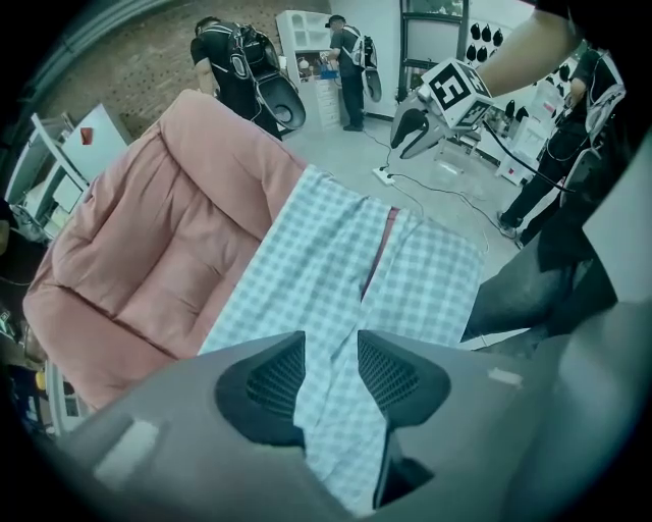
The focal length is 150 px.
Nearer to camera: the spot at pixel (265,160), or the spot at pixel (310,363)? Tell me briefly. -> That's the spot at pixel (310,363).
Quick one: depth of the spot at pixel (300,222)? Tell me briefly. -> The depth is 248 mm.
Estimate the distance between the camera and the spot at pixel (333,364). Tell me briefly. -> Close to 173 mm.
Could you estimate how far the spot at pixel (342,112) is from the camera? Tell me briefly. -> It's about 1921 mm away.
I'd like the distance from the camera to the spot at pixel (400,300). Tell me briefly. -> Somewhere near 188 mm.
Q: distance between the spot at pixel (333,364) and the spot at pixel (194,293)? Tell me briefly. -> Best guess: 326 mm.
